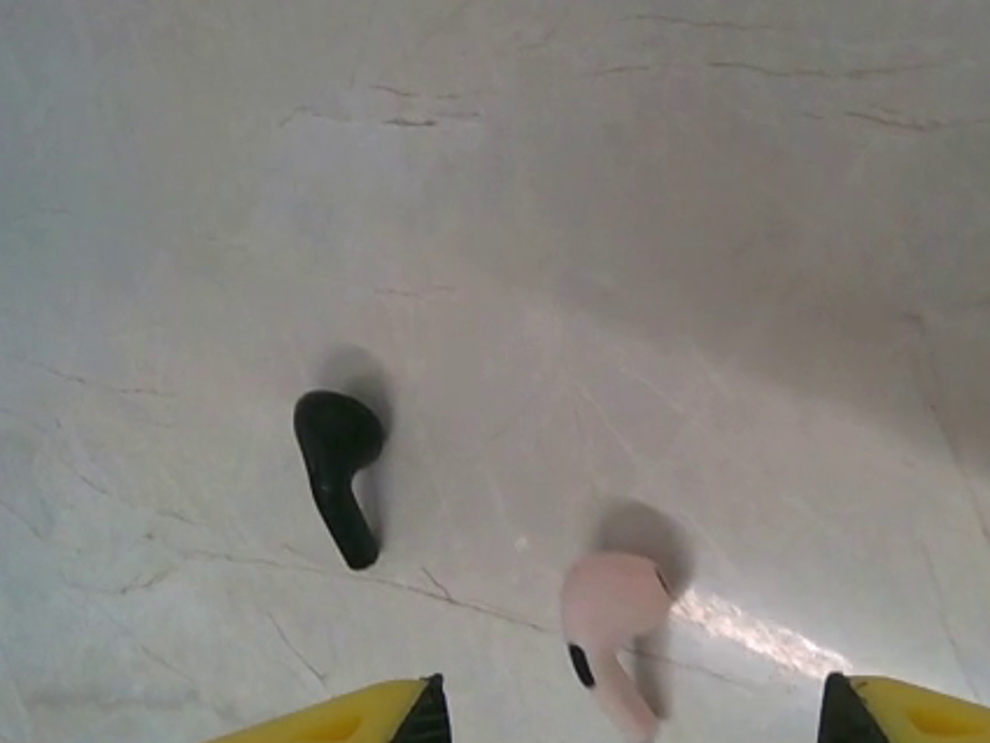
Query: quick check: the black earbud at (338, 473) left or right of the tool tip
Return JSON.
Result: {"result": "left"}
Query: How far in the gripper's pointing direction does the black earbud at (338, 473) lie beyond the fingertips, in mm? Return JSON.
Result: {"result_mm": 61}
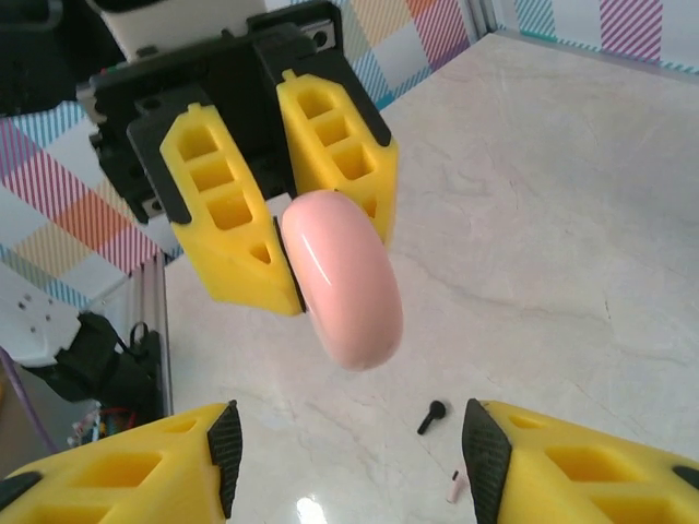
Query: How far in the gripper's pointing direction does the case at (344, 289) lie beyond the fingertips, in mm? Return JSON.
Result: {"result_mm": 13}
